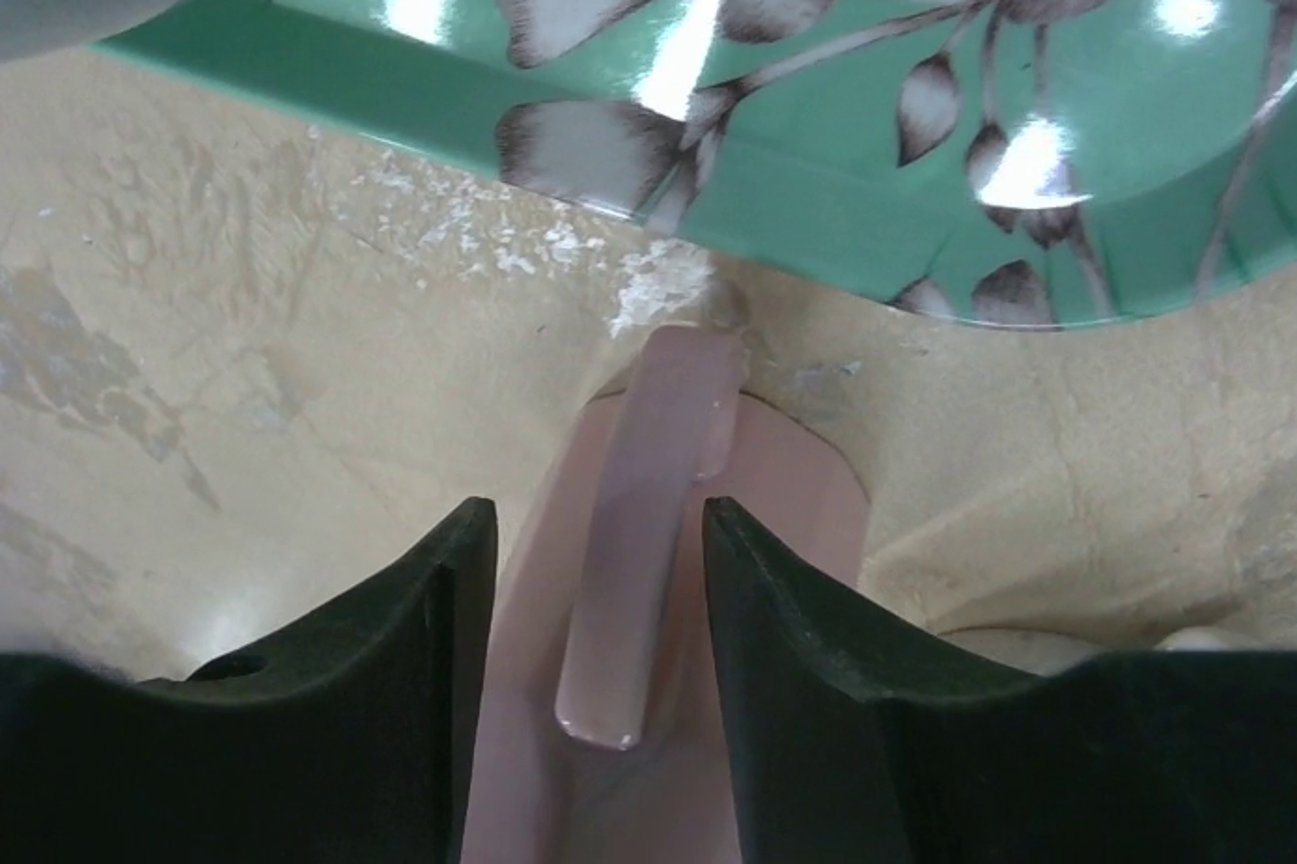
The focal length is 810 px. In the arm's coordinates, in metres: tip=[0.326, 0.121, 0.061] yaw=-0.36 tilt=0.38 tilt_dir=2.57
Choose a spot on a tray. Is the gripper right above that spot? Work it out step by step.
Tray: pixel (1019, 146)
Where the gripper would land: (599, 511)
Error right in the image ≈ 0.052 m
Error up in the image ≈ 0.059 m
Image right, in the arm's axes = (cos(yaw), sin(yaw)) = (cos(-0.36), sin(-0.36)) = (0.936, -0.352)
Image up, in the arm's axes = (-sin(yaw), cos(yaw)) = (0.352, 0.936)
Move = error right × image right + error up × image up = 0.052 × (0.936, -0.352) + 0.059 × (0.352, 0.936) = (0.069, 0.037) m
Target = tip + move = (0.326, 0.121) + (0.069, 0.037) = (0.395, 0.158) m
Length of the move = √(0.069² + 0.037²) = 0.078 m
Lined up (within 0.02 m)? 0.078 ≥ 0.02, so no
